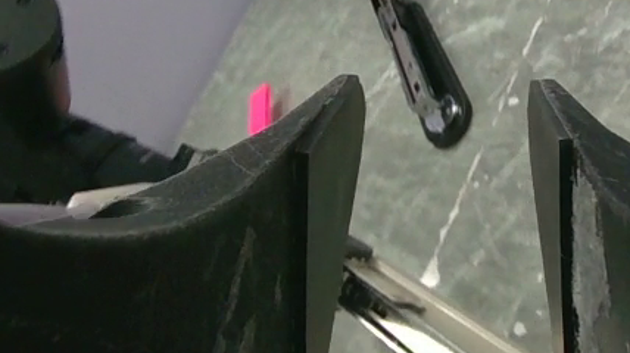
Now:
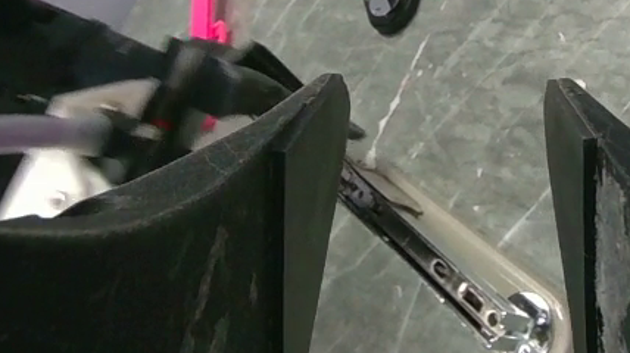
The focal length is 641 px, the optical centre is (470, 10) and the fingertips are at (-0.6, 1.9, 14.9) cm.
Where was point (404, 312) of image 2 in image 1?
out of view
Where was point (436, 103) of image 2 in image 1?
[494, 213]
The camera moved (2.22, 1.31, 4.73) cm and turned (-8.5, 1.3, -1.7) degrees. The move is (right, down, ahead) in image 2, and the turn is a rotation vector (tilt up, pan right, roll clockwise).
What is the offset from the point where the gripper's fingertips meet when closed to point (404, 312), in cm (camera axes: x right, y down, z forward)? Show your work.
Same point in image 1: out of view, so can't triangulate
Depth by eye ≈ 32.0 cm
Right of the camera ≈ -3.4 cm
Down from the camera ≈ 15.2 cm
From the fingertips = (right, down, depth) - fingertips = (-3.4, 15.2, 32.0) - (-0.6, 1.9, 14.9) = (-2.8, 13.3, 17.1) cm
Between the fingers? no
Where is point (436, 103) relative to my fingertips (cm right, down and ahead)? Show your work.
Same point in image 1: (494, 213)
Lens distortion: small
Corrected for the turn = (494, 213) rotated by (8.5, -1.3, 1.7) degrees = (474, 113)
Parallax in x = 474 - 436 = 38 px
Pixels from centre = 474 - 470 = 4 px
Depth = (focal length * move right - pixels from centre * move ahead) / parallax = (641 * 2.22 - 4 * 4.73) / 38 = (1423.02 - 18.92) / 38 = 1404.1 / 38 = 36.9 cm
Right of the camera = (x - centre x) * depth / focal length = (436 - 470) * 36.9 / 641 = -2.0 cm
Down from the camera = (y - centre y) * depth / focal length = (103 - 10) * 36.9 / 641 = 5.4 cm
From the fingertips = (right, down, depth) - fingertips = (-2.0, 5.4, 36.9) - (-0.6, 1.9, 14.9) = (-1.4, 3.5, 22.0) cm
Between the fingers? no
